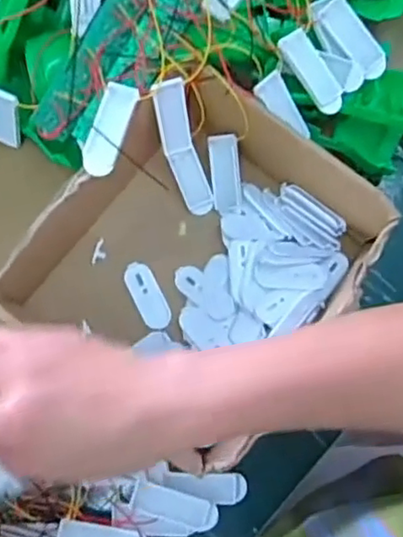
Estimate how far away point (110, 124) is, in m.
0.38
